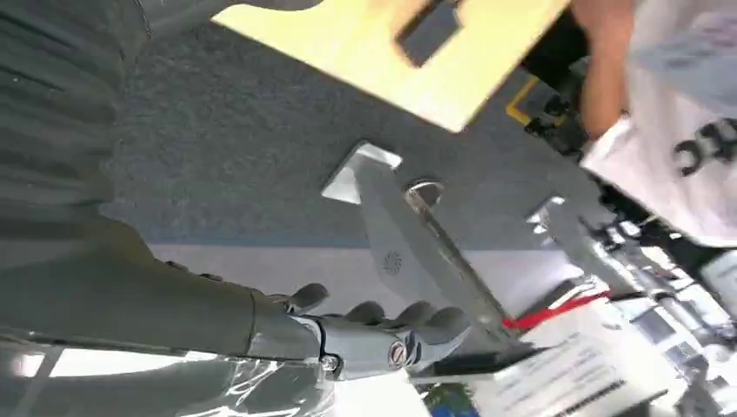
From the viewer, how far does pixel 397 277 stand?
1.465 metres

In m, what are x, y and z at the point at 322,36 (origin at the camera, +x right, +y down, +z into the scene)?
(-0.047, -0.176, 0.379)

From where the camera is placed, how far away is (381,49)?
0.423m

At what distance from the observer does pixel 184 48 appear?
3.459 ft

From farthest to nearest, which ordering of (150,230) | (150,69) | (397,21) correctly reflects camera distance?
1. (150,230)
2. (150,69)
3. (397,21)

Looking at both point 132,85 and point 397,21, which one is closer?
point 397,21

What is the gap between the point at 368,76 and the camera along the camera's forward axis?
0.439 m

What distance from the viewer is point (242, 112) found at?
130.0 cm

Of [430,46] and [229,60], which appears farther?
[229,60]

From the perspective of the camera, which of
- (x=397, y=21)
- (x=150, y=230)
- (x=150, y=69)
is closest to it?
(x=397, y=21)

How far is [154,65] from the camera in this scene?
1.047m

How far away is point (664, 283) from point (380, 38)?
2.018 m

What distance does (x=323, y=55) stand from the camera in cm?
39.3

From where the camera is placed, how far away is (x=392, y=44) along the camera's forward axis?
16.70 inches

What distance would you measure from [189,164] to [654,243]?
6.824ft

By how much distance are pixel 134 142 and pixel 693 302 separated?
2.350m

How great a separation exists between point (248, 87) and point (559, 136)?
1.724 m

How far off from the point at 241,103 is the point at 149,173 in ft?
1.321

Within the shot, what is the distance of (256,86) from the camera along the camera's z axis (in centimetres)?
125.4

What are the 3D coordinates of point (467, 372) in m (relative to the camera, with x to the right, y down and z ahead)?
(0.303, 0.498, 1.157)

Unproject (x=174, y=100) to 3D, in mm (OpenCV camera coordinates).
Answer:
(-599, -341, 1148)

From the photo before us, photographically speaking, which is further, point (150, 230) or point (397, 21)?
point (150, 230)

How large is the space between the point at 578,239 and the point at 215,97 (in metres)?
3.256
